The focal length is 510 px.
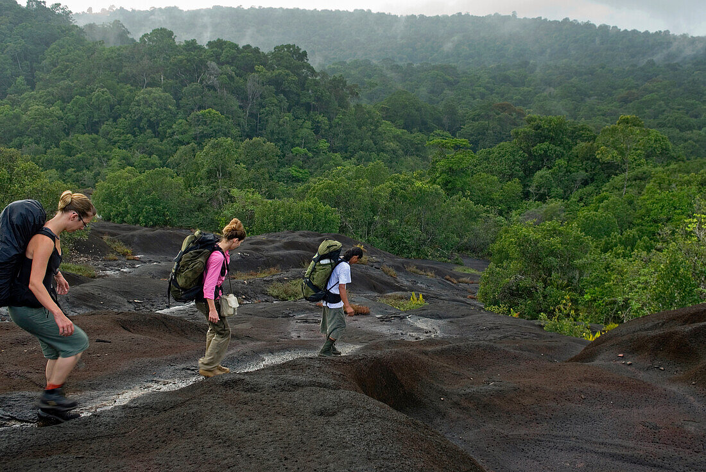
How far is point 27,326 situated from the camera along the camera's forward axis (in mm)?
3922

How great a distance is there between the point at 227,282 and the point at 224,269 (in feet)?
34.4

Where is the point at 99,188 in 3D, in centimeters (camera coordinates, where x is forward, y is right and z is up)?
(3528, -1741, 324)

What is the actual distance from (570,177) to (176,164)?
41.7m

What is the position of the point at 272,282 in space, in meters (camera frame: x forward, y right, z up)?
(17.84, -2.80, -1.62)

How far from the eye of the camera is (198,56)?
69875 millimetres

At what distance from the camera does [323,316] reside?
22.2 feet

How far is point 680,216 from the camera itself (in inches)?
1185

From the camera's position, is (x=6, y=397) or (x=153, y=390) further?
(x=153, y=390)

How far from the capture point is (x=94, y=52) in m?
77.2

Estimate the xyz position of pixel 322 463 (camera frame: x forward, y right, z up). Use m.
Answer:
(3.24, -0.19, -1.44)

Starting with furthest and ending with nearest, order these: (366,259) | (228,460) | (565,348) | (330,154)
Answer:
(330,154) > (366,259) > (565,348) > (228,460)

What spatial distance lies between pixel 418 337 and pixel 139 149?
175 feet

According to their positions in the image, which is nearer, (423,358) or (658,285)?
(423,358)

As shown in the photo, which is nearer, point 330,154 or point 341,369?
point 341,369

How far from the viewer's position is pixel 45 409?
4.15 meters

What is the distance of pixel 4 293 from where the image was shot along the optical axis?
3.72 metres

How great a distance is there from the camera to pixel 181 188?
1416 inches

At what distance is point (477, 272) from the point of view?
34.2m

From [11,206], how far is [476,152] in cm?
7746

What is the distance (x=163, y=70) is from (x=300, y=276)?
58.9 meters

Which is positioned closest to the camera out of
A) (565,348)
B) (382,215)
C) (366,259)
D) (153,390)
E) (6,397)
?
(6,397)

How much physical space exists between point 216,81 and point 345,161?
20154 millimetres
